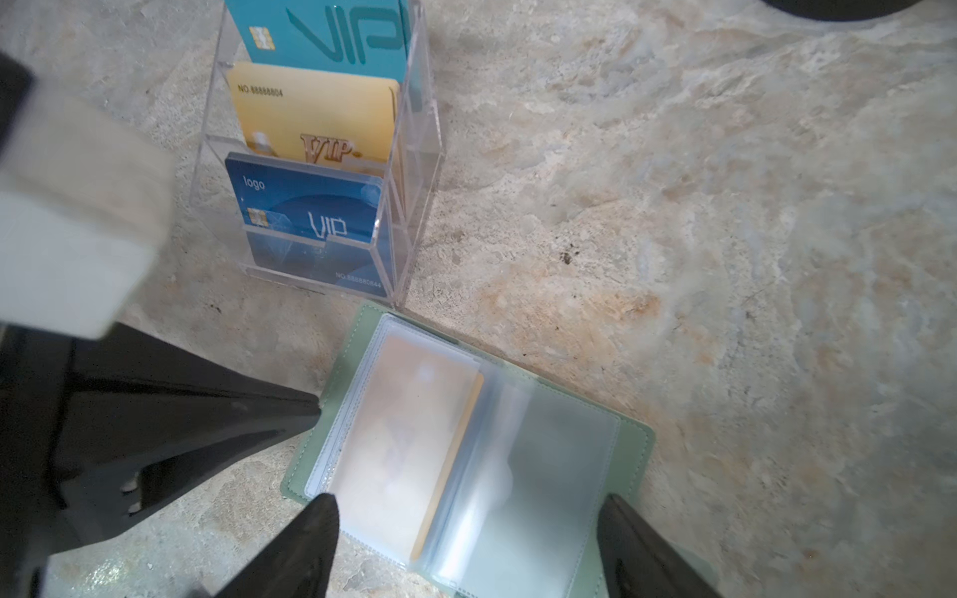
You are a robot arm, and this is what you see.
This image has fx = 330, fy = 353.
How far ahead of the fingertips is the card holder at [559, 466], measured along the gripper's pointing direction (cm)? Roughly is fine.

5 cm

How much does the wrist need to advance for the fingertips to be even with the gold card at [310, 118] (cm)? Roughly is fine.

12 cm

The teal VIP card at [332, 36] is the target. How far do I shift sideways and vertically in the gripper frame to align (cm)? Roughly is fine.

6 cm to the left, 13 cm up

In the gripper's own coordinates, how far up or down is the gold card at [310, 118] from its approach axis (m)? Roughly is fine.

0.10 m up

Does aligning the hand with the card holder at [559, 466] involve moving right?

Yes

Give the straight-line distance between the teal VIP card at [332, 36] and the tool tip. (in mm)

193 mm

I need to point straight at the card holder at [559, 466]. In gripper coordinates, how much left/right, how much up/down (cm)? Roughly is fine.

5 cm to the right, 4 cm down

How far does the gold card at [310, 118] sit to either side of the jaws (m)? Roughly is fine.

0.07 m to the left

